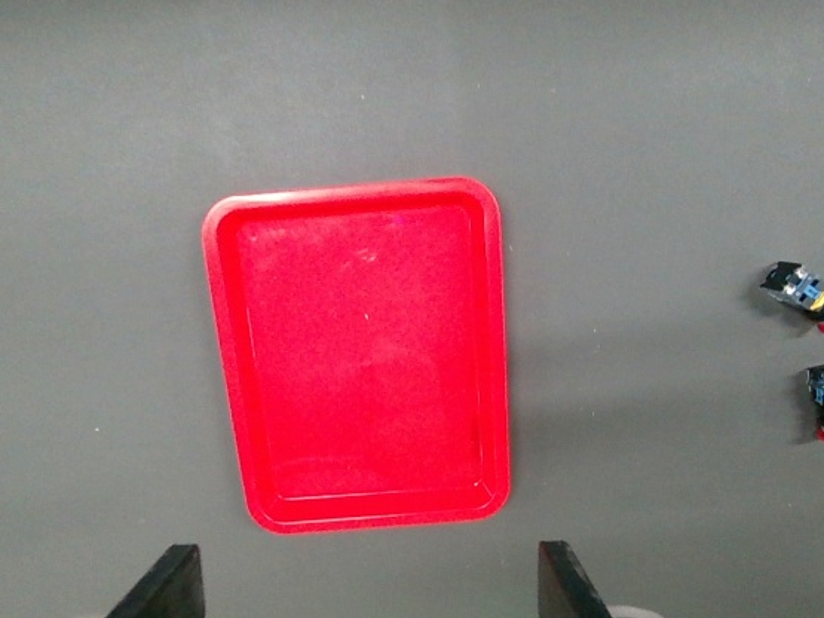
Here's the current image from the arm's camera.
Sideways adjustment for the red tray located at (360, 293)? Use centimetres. Left: 3.6 centimetres.
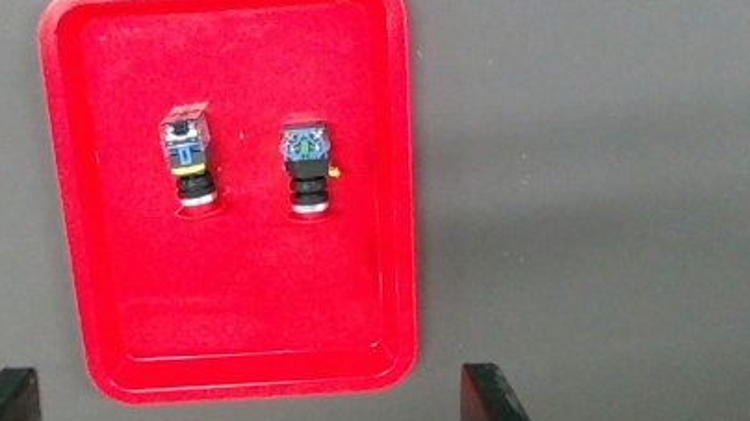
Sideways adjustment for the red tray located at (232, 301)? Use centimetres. Left: 4.4 centimetres.
